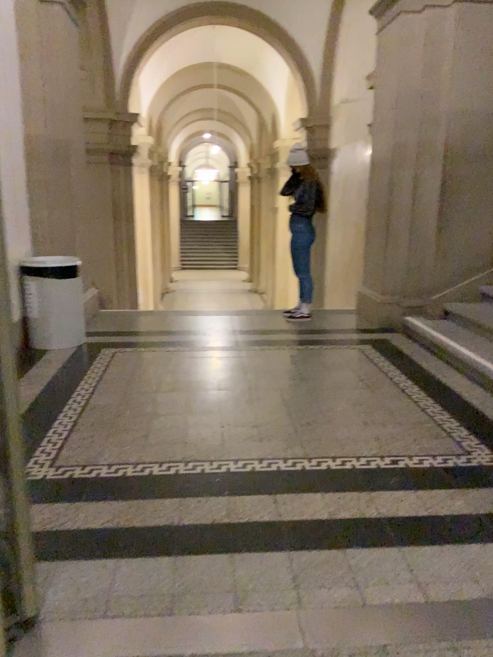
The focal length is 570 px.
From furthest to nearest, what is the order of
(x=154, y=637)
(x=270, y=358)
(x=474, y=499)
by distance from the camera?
(x=270, y=358)
(x=474, y=499)
(x=154, y=637)

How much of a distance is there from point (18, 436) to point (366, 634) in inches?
46.7

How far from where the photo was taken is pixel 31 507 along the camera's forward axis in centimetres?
229

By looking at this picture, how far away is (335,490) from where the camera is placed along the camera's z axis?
2469 millimetres

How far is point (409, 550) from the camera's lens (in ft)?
6.73

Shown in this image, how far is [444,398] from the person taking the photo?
3.58m

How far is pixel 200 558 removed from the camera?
2.01 m

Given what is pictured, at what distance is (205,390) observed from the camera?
12.2 ft

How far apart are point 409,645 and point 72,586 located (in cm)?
105

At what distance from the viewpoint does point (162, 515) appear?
227cm

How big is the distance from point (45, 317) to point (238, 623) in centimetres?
353

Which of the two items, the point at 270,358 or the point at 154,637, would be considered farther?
the point at 270,358

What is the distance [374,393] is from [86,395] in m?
1.83

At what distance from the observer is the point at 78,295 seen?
4822 millimetres

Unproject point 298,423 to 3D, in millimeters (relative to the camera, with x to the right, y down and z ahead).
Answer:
(288, 528, 3203)

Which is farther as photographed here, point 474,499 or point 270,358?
point 270,358

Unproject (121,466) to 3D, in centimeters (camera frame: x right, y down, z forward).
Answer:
(-58, 64, 268)

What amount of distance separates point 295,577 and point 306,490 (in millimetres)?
582

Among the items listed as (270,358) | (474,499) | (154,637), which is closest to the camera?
(154,637)

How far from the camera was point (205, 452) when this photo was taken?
2.82m

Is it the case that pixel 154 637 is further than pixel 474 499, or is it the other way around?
pixel 474 499

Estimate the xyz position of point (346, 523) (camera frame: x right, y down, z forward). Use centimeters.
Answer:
(39, 76, 222)

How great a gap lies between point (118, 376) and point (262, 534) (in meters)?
2.11
